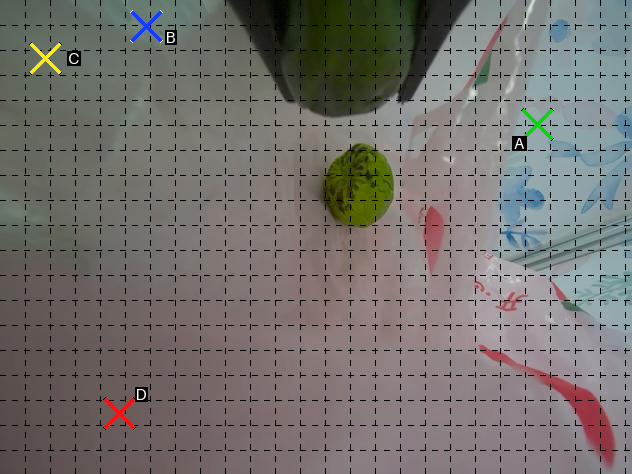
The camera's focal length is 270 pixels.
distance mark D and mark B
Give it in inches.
~7.8 inches.

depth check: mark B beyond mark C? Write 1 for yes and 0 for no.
1

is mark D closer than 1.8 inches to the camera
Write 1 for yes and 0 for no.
0

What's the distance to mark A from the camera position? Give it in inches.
~17.9 inches.

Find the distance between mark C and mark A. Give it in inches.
~25.1 inches.

